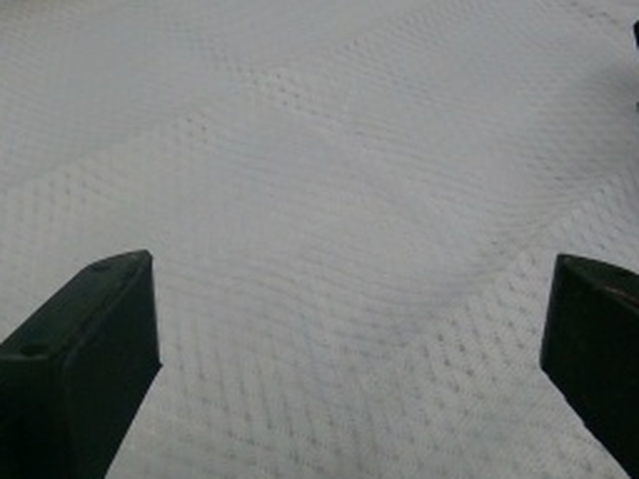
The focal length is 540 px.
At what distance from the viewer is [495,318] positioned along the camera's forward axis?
179 millimetres

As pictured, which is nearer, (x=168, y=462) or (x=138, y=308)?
(x=138, y=308)

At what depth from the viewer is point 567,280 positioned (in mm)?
92

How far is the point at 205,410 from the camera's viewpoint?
15.7cm

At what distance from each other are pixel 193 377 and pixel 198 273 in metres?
0.041

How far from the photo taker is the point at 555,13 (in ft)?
1.037

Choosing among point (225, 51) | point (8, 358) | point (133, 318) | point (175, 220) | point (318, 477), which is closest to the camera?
point (8, 358)

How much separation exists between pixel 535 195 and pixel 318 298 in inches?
3.91

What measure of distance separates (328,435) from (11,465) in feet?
0.325

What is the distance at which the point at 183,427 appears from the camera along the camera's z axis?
0.502 ft

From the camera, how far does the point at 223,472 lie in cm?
14.5

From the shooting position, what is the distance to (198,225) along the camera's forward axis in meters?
0.205

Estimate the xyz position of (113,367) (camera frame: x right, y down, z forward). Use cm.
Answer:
(-3.1, 1.9, 8.0)

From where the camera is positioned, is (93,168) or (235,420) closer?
(235,420)

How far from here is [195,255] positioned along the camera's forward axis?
19.6cm

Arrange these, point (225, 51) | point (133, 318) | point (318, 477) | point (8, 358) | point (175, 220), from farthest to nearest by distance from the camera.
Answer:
point (225, 51) → point (175, 220) → point (318, 477) → point (133, 318) → point (8, 358)

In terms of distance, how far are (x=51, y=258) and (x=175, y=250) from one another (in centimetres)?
4.6

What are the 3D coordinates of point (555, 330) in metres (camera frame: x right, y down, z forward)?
(0.041, 0.016, 0.095)

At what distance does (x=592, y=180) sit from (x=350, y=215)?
100 mm

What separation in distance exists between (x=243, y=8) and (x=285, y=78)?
0.079 m

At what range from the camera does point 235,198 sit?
0.215 m

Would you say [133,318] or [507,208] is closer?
[133,318]

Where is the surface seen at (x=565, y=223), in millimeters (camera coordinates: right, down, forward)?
(91, -6, 205)
